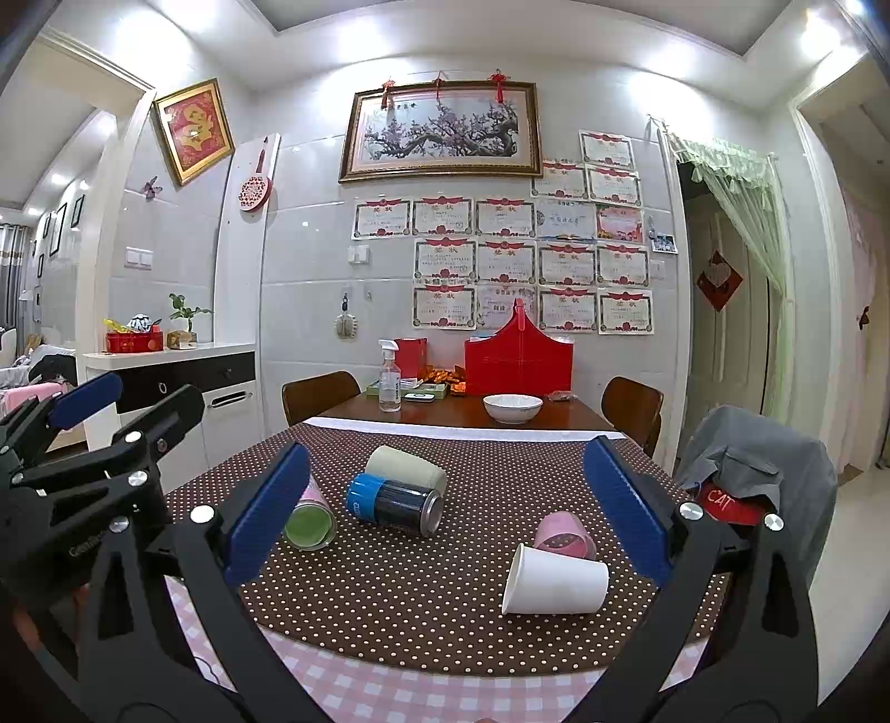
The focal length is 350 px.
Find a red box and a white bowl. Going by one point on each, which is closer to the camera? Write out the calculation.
Red box: at (519, 359), depth ≈ 124.4 cm
White bowl: at (512, 407), depth ≈ 86.8 cm
Compare the depths: 86.8 < 124.4
Closer to the camera: white bowl
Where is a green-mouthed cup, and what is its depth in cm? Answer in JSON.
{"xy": [310, 520], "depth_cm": 34.1}
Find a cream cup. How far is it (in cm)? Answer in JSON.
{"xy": [408, 469], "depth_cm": 45.5}
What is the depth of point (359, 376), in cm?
153.2
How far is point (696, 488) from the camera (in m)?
0.55
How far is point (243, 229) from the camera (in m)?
1.55
